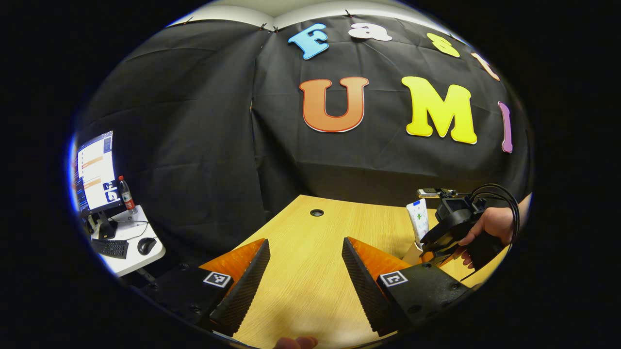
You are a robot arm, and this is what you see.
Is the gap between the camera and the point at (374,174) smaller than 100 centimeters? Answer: yes
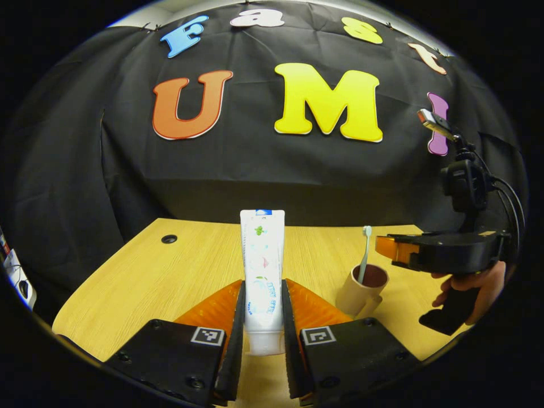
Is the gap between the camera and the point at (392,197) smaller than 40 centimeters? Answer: no
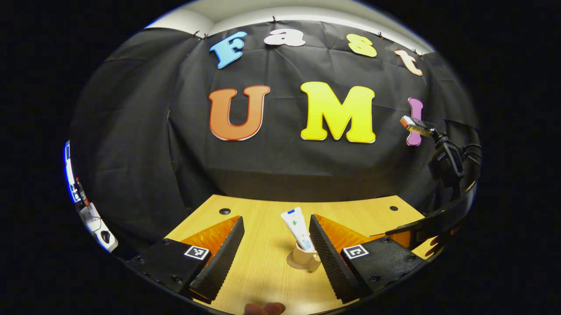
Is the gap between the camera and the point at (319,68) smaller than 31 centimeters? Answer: no
